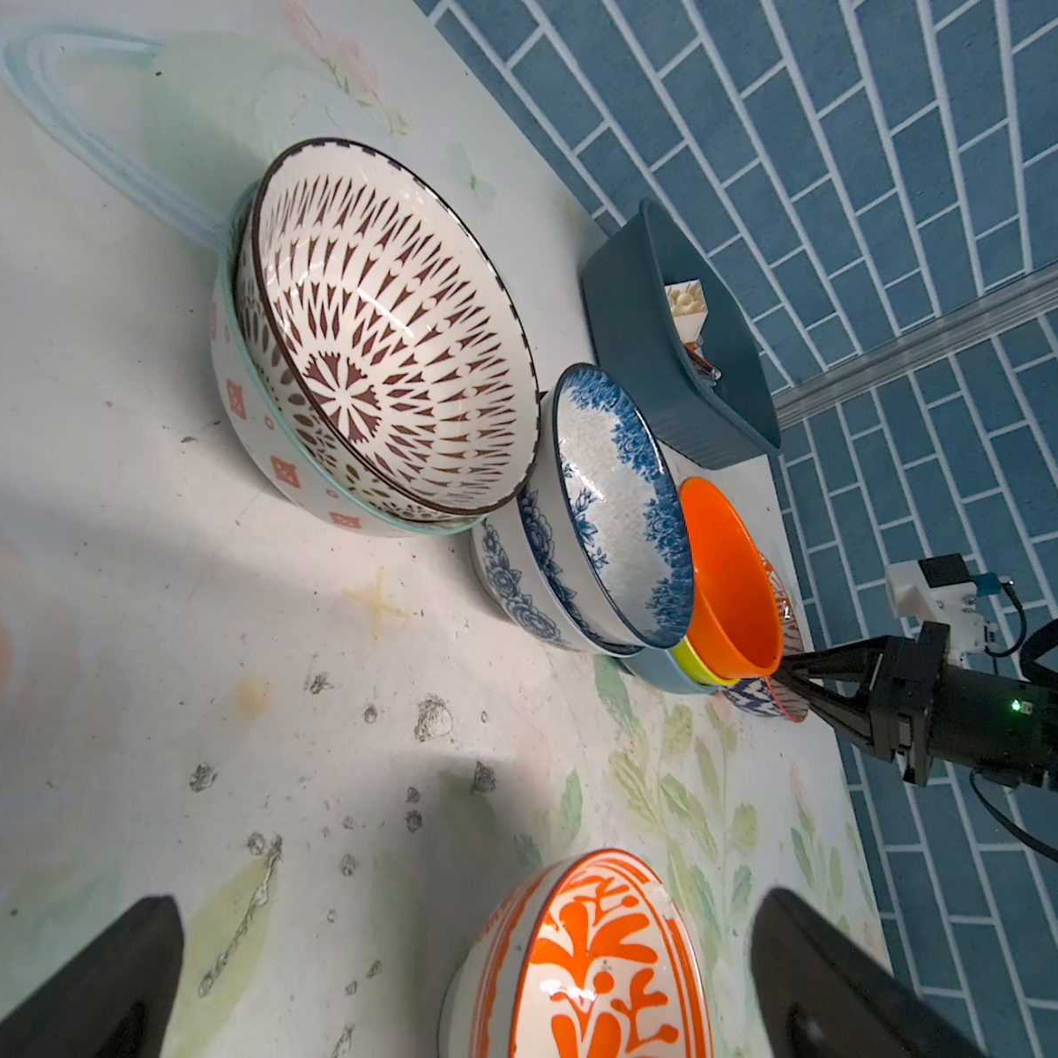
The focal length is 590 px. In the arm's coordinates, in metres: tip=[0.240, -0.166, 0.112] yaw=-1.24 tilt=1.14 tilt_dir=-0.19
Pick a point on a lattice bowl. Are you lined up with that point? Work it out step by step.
Lattice bowl: at (386, 338)
Spot straight below the gripper: (181, 888)
Error right in the picture ≈ 0.028 m
Error up in the picture ≈ 0.179 m
Picture right, in the arm's axes = (cos(yaw), sin(yaw)) = (cos(-1.24), sin(-1.24)) = (0.325, -0.946)
Picture up, in the arm's axes = (-sin(yaw), cos(yaw)) = (0.946, 0.325)
Move = error right · picture right + error up · picture up = 0.028 · (0.325, -0.946) + 0.179 · (0.946, 0.325) = (0.178, 0.032) m
New position = tip + move = (0.240, -0.166) + (0.178, 0.032) = (0.418, -0.134) m
Distance to move = √(0.178² + 0.032²) = 0.181 m
Lined up (within 0.02 m)? 0.181 ≥ 0.02, so no
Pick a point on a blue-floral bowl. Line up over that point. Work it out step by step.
Blue-floral bowl: at (616, 513)
Spot straight below the gripper: (181, 888)
Error right in the picture ≈ 0.174 m
Error up in the picture ≈ 0.160 m
Picture right, in the arm's axes = (cos(yaw), sin(yaw)) = (cos(-1.24), sin(-1.24)) = (0.325, -0.946)
Picture up, in the arm's axes = (-sin(yaw), cos(yaw)) = (0.946, 0.325)
Move = error right · picture right + error up · picture up = 0.174 · (0.325, -0.946) + 0.160 · (0.946, 0.325) = (0.208, -0.113) m
New position = tip + move = (0.240, -0.166) + (0.208, -0.113) = (0.448, -0.279) m
Distance to move = √(0.208² + (-0.113)²) = 0.237 m
Already lined up (within 0.02 m)? 0.237 ≥ 0.02, so no
